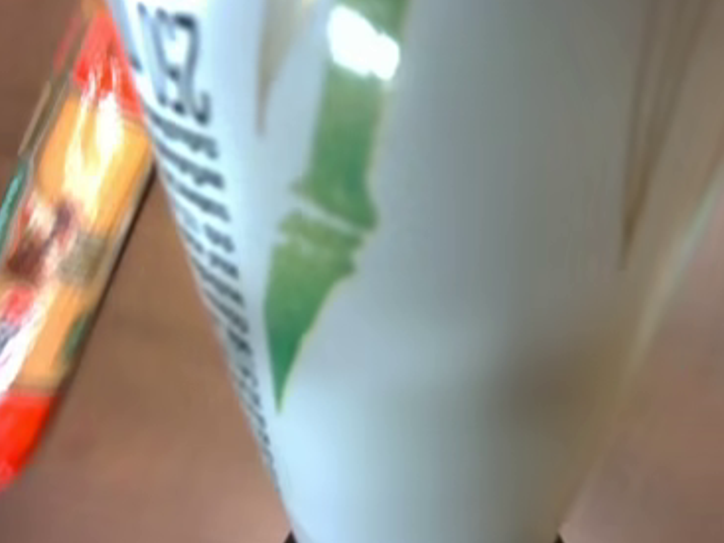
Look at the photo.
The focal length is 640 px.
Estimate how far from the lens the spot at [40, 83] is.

43.2 cm

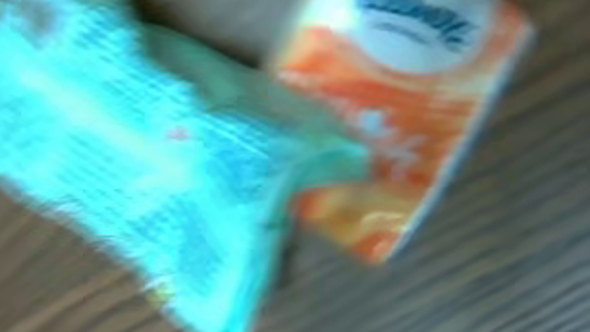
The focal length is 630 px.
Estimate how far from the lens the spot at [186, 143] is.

15.7 cm

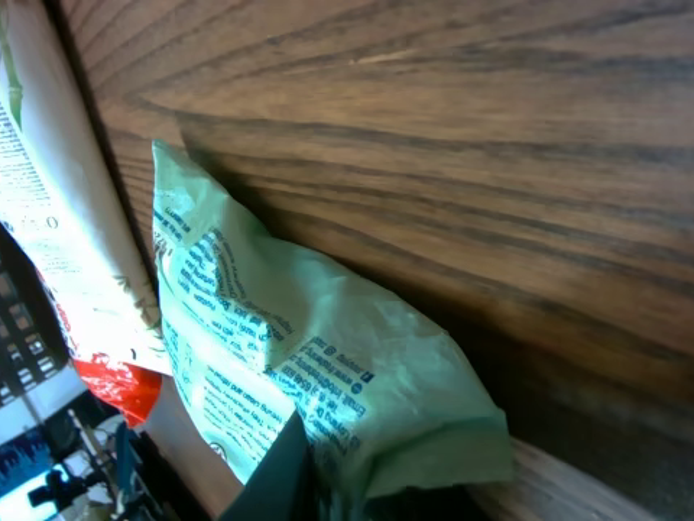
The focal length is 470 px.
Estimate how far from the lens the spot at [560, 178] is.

6.3 cm

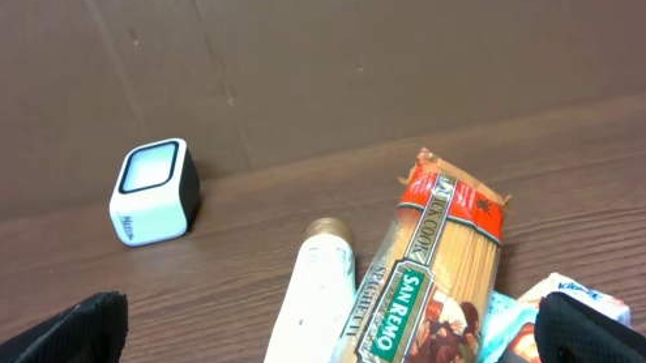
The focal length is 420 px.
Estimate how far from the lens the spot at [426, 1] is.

53.2 cm

